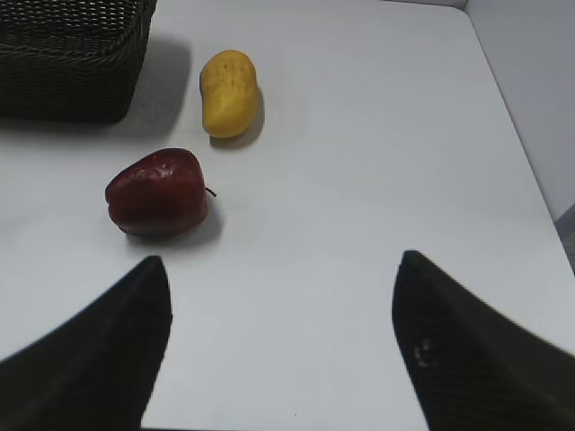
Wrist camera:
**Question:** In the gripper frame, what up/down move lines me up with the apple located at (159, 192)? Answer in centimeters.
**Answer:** down 6.6 cm

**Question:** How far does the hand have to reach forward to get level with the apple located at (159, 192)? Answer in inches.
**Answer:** 8.7 in

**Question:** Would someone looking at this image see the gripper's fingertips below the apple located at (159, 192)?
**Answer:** yes

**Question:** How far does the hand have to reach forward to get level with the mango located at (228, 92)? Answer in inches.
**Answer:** 13.8 in

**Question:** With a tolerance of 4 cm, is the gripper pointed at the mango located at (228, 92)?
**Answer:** no

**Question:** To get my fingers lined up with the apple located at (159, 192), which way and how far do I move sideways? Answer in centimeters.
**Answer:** left 9.5 cm

